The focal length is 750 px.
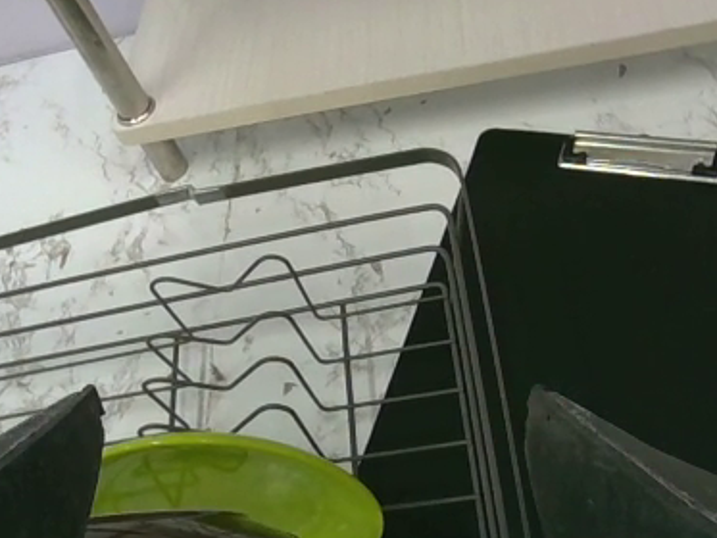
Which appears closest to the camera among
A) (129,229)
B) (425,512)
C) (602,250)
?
(425,512)

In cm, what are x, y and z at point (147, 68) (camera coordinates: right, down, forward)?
(-16.3, -15.4, 57.6)

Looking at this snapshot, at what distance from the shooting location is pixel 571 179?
19.70 inches

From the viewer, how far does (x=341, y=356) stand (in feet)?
1.523

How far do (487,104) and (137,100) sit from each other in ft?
0.829

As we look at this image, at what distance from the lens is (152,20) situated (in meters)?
0.612

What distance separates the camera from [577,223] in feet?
1.572

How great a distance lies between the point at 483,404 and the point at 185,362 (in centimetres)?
19.8

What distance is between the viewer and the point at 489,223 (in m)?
0.495

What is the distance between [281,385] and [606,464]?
1.199 ft

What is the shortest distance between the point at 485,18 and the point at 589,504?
1.486 feet

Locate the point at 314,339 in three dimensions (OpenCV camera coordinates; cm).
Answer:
(-2.8, 4.5, 47.5)

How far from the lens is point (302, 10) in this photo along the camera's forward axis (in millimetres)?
570

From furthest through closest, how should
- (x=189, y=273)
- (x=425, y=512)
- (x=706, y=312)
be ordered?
(x=189, y=273), (x=706, y=312), (x=425, y=512)

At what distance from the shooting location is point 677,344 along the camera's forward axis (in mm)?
418

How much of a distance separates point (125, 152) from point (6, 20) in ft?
0.735

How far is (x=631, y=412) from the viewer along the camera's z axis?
1.319 ft

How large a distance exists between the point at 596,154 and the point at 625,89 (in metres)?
0.066

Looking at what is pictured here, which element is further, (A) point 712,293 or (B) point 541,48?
(B) point 541,48

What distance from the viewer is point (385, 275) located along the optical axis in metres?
0.493

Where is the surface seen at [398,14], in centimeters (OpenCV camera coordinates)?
(2.8, -17.9, 54.0)

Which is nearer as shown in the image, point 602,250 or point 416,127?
point 602,250

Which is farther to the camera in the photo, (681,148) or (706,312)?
(681,148)
